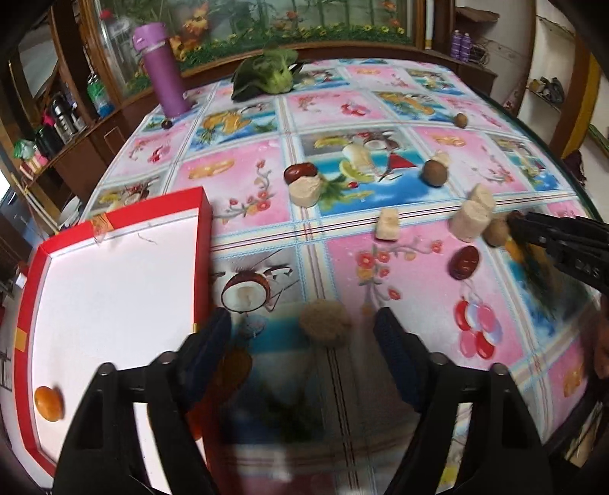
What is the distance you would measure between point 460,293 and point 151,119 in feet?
1.88

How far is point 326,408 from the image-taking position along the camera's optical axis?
0.10m

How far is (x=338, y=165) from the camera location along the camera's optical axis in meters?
0.21

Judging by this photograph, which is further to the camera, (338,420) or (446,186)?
(446,186)

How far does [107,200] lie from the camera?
0.738 feet

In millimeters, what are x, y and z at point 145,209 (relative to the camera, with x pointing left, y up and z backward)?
(137, 36, -170)

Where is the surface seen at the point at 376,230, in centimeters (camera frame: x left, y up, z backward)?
(-5.0, 1.4, -15.1)

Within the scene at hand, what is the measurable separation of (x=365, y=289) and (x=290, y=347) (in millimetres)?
57

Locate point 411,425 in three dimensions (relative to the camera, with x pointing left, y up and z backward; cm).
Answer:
(-6.0, -9.5, -9.1)

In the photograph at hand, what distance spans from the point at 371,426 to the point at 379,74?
570 mm

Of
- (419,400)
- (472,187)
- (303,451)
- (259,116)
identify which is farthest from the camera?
(259,116)

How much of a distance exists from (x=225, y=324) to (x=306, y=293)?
56mm

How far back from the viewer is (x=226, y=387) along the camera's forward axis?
0.11m

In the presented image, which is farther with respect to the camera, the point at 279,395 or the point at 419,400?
the point at 279,395

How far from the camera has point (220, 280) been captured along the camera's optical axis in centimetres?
15.4

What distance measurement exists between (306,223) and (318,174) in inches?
2.27

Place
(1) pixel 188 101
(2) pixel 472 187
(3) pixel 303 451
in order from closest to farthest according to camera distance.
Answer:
(3) pixel 303 451
(2) pixel 472 187
(1) pixel 188 101

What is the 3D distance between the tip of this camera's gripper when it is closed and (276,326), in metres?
0.02

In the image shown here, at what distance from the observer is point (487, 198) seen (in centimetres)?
15.4

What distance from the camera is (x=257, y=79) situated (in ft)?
1.02

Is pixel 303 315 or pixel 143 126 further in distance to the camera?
pixel 143 126

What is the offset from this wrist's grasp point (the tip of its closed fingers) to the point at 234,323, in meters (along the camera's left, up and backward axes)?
(0.041, -0.010, -0.006)

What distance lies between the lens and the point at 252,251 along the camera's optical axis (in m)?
0.17

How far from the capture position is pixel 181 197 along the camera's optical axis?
0.558 feet

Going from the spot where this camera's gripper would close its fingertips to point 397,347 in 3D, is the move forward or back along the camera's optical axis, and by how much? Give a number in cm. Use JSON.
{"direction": "back", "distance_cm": 4.7}

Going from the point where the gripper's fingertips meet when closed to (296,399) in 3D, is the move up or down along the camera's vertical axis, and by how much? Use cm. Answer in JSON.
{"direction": "down", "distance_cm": 4.5}

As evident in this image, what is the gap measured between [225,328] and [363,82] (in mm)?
473
